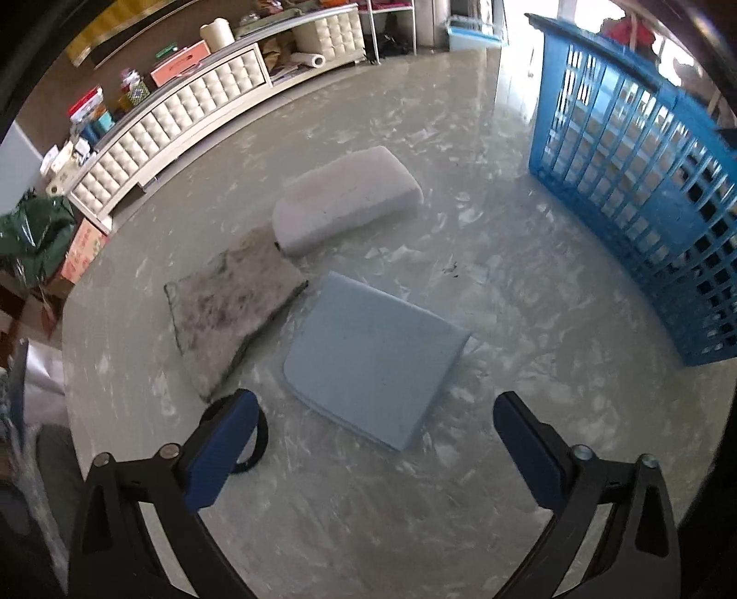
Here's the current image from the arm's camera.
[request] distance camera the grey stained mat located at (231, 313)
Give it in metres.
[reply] ~0.163 metres
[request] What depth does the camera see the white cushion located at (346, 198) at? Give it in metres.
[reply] ~0.179 metres
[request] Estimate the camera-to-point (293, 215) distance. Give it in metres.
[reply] ~0.179 metres
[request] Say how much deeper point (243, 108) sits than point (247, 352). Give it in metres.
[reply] ~0.866 metres
